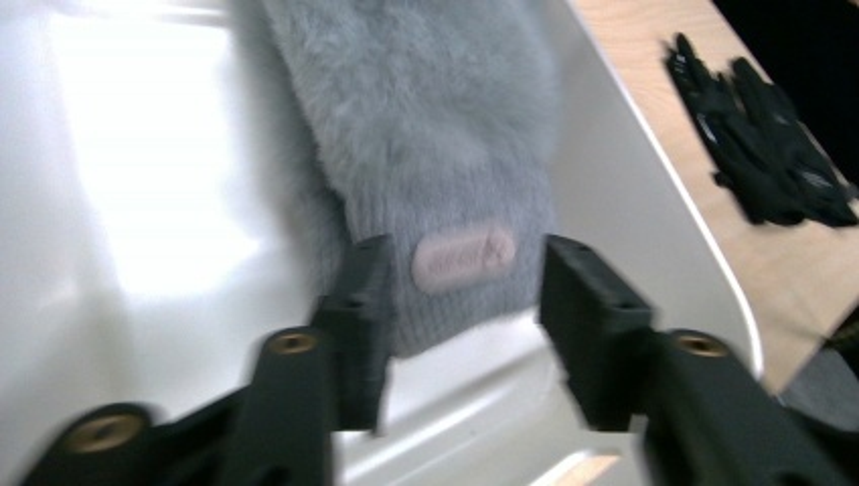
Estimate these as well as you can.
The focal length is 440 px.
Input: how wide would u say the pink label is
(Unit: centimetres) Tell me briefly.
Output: Something like 2.0 centimetres.
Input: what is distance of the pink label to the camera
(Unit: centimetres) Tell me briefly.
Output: 14.6 centimetres from the camera.
